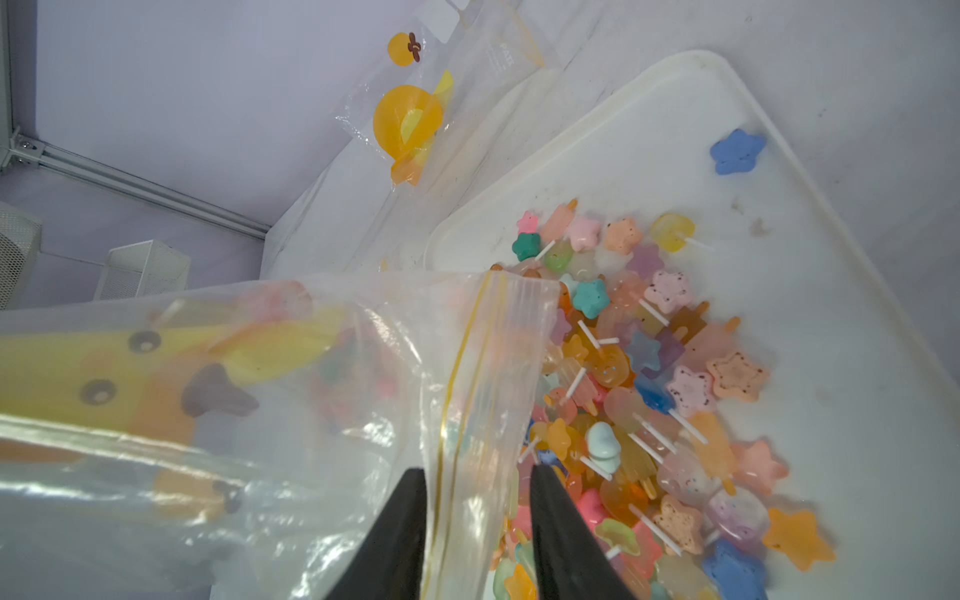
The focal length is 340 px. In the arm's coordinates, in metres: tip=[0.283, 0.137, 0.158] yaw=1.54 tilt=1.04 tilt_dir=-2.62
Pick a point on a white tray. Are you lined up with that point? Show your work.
White tray: at (855, 413)
Where the gripper would land if it went straight down: (623, 460)
Offset right in the picture ≈ 0.090 m
Offset up in the picture ≈ 0.021 m
Picture right, in the arm's axes = (cos(yaw), sin(yaw)) = (cos(1.54), sin(1.54)) = (0.031, 1.000)
Picture up, in the arm's axes = (-sin(yaw), cos(yaw)) = (-1.000, 0.031)
Move = offset right · picture right + offset up · picture up = 0.090 · (0.031, 1.000) + 0.021 · (-1.000, 0.031) = (-0.018, 0.091) m
Target = tip + move = (0.283, 0.137) + (-0.018, 0.091) = (0.265, 0.228) m
Distance to move = √((-0.018)² + 0.091²) = 0.093 m
Lined up (within 0.02 m)? 0.093 ≥ 0.02, so no
